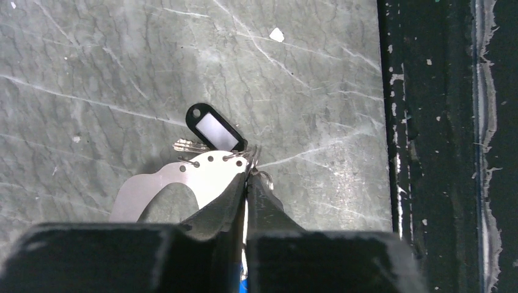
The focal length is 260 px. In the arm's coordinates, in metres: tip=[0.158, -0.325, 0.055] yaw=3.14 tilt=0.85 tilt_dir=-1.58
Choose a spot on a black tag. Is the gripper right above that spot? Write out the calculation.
Black tag: pixel (207, 124)
Going straight down, the gripper lands at: (249, 169)
Error right in the image ≈ -0.029 m
Error up in the image ≈ 0.032 m
Image right, in the arm's axes = (cos(yaw), sin(yaw)) = (cos(3.14), sin(3.14)) = (-1.000, 0.002)
Image up, in the arm's axes = (-sin(yaw), cos(yaw)) = (-0.002, -1.000)
Move = error right · image right + error up · image up = -0.029 · (-1.000, 0.002) + 0.032 · (-0.002, -1.000) = (0.029, -0.032) m
New position = tip + move = (0.158, -0.325) + (0.029, -0.032) = (0.187, -0.357) m
Distance to move = √(0.029² + (-0.032)²) = 0.043 m
Lined up (within 0.02 m)? 0.043 ≥ 0.02, so no
